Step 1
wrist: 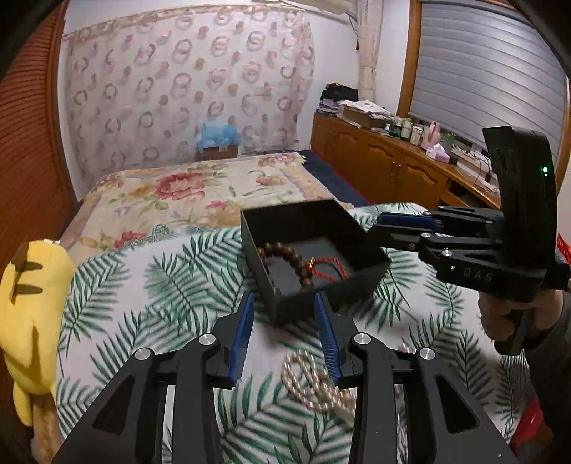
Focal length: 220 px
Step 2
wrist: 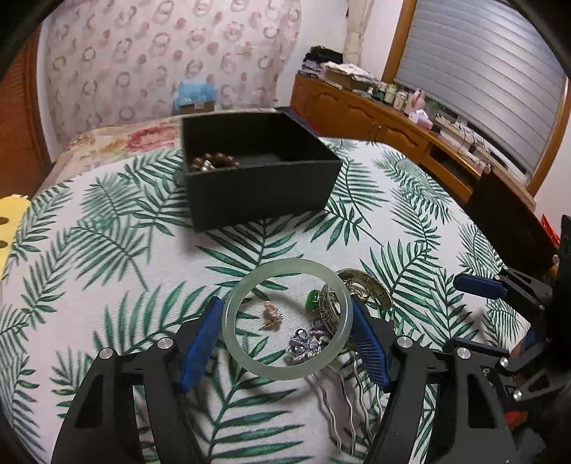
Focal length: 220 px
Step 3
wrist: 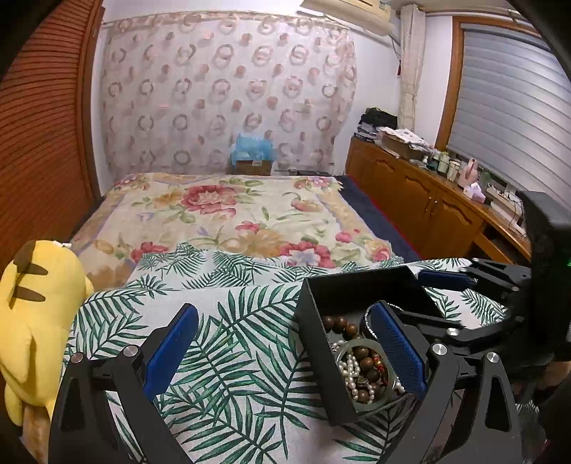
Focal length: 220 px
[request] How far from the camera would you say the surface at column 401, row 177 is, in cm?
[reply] 146 cm
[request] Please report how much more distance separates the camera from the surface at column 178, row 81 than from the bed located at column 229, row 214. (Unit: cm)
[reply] 36 cm
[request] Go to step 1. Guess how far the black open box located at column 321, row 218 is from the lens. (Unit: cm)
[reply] 30 cm
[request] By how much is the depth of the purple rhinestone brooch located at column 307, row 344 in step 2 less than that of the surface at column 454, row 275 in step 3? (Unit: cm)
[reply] 4 cm
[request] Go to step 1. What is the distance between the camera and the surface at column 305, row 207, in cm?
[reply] 28 cm
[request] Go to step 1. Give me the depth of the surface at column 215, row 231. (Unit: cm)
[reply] 30 cm
